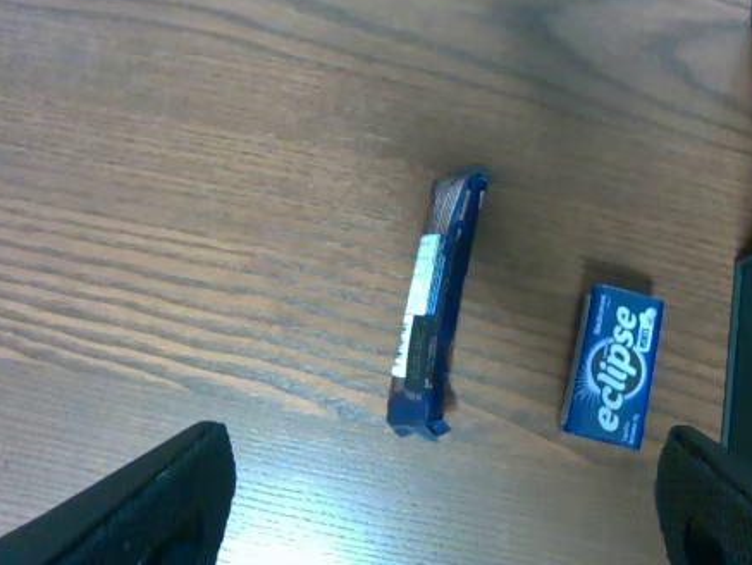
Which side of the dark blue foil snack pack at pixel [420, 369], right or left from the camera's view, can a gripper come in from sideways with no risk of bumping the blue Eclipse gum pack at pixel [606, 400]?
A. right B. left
B.
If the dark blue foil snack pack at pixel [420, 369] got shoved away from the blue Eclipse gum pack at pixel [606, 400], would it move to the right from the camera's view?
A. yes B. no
B.
